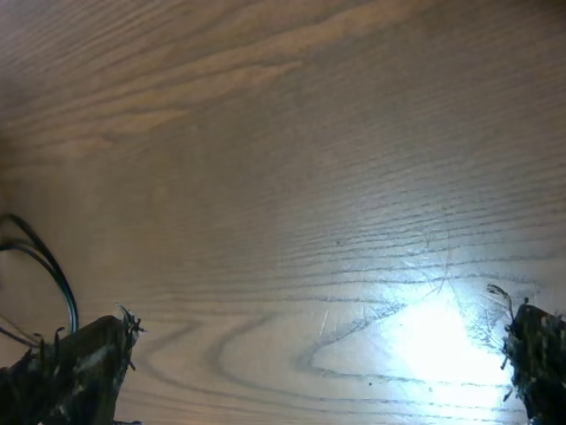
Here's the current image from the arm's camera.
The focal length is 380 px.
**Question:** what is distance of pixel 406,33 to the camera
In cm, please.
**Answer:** It's about 22.6cm away.

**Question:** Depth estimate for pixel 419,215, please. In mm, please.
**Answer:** Somewhere near 247mm.

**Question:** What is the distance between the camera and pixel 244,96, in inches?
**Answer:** Around 11.2in.

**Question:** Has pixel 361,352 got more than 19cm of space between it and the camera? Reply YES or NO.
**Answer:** YES.

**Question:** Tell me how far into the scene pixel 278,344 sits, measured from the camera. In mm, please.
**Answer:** Roughly 323mm from the viewpoint.

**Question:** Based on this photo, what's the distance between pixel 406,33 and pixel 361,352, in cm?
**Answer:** Straight line: 22.4cm.

